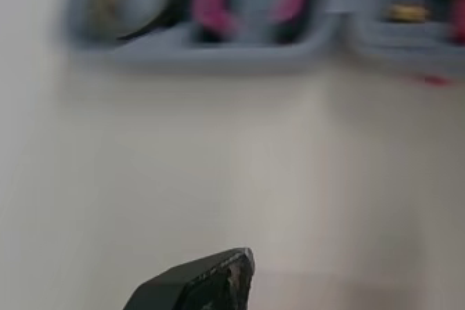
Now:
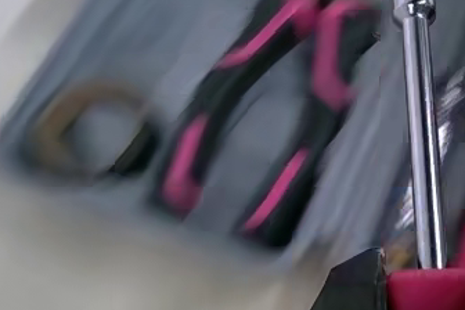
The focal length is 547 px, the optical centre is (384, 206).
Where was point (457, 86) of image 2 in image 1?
out of view
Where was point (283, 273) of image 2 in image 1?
[316, 65]
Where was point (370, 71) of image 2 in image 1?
out of view
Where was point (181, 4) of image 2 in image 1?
out of view
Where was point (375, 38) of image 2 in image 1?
out of view
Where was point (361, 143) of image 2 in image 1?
out of view
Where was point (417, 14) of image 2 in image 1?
out of view
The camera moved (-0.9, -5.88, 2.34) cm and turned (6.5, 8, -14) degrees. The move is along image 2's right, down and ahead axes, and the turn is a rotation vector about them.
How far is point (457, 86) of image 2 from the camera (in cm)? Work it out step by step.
Same point in image 1: out of view, so can't triangulate
Depth by eye ≈ 19.9 cm
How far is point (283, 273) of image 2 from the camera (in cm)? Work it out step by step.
Same point in image 1: (316, 65)
Lens distortion: small
With the camera's turn undone = (316, 65) rotated by (-6.5, -8, 14) degrees = (269, 105)
Disparity in y = 105 − 273 = -168 px
Pixels from centre = 105 − 206 = -101 px
Depth = (focal length × move down − pixels from centre × move ahead) ÷ disparity = (547 × (-5.88) − (-101) × 2.34) ÷ (-168) = (-3216.36 − (-236.34)) ÷ (-168) = -2980.02 ÷ (-168) = 17.7 cm
